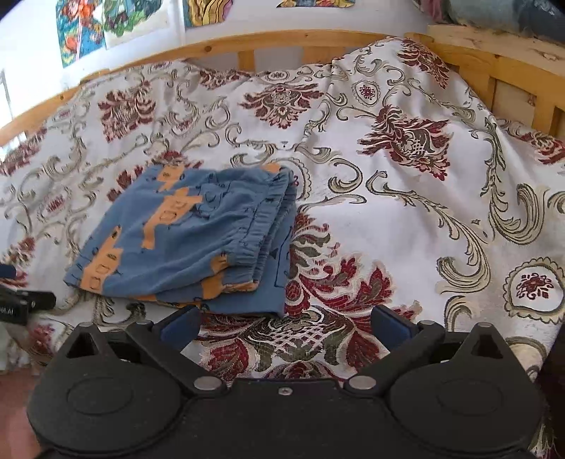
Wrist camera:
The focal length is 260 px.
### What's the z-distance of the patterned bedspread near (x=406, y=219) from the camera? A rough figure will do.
219 millimeters

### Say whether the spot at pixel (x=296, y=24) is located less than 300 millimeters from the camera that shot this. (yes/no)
no

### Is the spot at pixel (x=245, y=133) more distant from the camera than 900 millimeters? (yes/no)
no

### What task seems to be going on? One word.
Folding

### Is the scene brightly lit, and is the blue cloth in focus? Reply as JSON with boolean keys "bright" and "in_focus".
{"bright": true, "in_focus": true}

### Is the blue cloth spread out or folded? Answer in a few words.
Folded, a bit loosely

